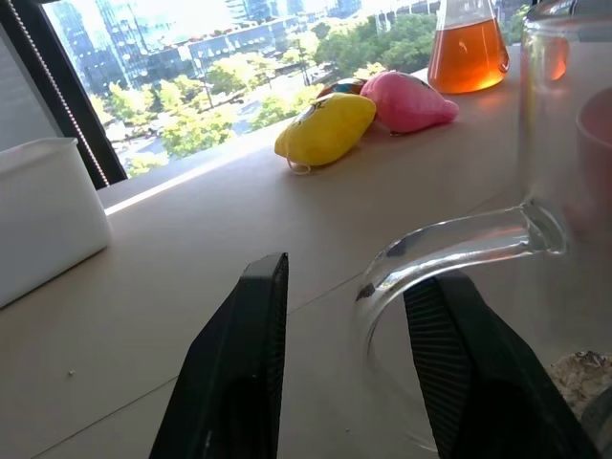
[INFO] foreground pick, pixel (377, 128) vs the little oatmeal at pixel (580, 372): The little oatmeal at pixel (580, 372)
[INFO] farther-by pixel (349, 163) vs pixel (585, 387): 23.8 centimeters
[INFO] nearer item, pixel (480, 328) vs pixel (167, 195): Pixel (480, 328)
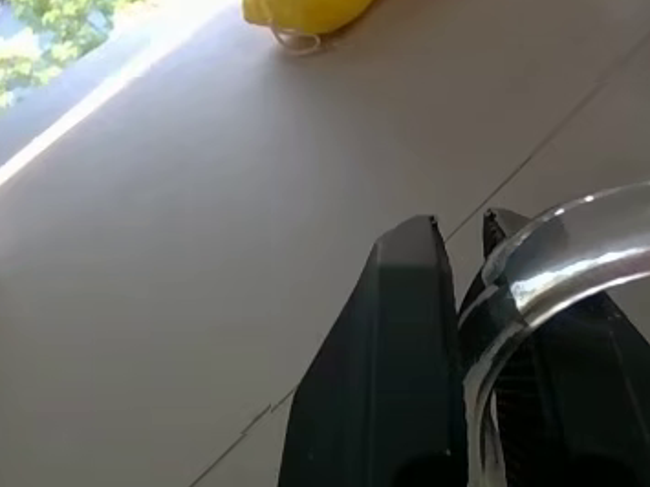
[INFO] foreground pick, pixel (581, 61) vs pixel (557, 332): Pixel (557, 332)
[INFO] farther-by pixel (32, 149) vs pixel (583, 411): 39.2 centimeters
[INFO] nearer item, pixel (251, 24) vs pixel (616, 43): Pixel (616, 43)
